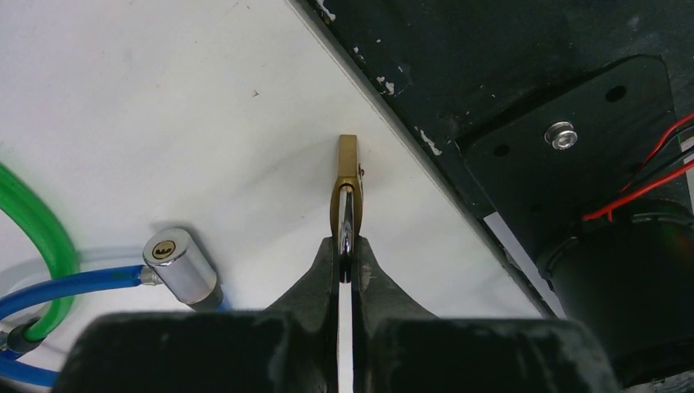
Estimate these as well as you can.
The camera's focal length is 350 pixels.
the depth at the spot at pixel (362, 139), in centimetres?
Approximately 14.9 centimetres.
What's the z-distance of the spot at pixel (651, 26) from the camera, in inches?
Approximately 4.3 inches.
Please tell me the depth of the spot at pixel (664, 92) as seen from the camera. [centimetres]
Approximately 12.1 centimetres.
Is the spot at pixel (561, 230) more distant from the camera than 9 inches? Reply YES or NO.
NO.
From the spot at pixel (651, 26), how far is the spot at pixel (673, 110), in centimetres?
Approximately 3.5 centimetres.
